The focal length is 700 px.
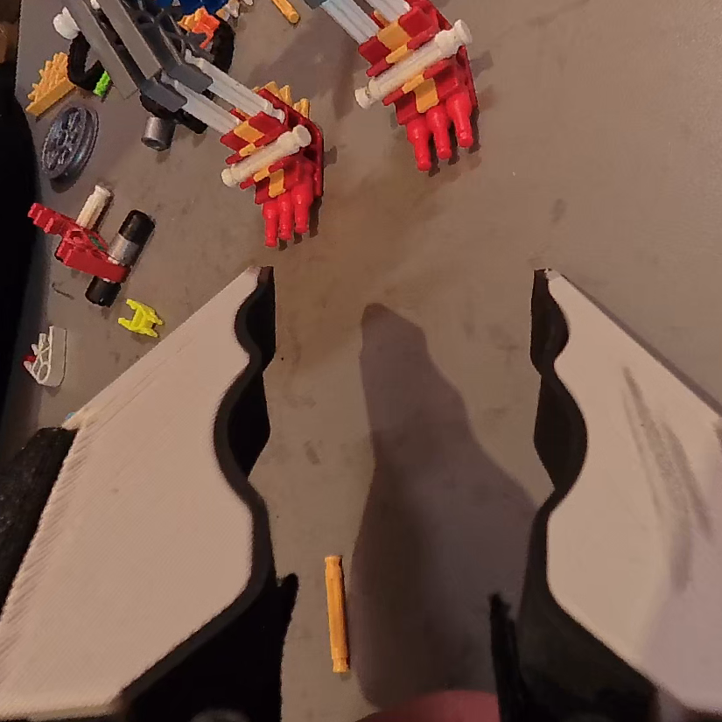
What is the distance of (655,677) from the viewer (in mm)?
63

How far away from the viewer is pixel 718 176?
133 millimetres

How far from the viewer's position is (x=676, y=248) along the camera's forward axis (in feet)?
0.445

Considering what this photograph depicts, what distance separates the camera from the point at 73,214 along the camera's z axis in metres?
0.319

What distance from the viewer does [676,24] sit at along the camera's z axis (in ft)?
0.482
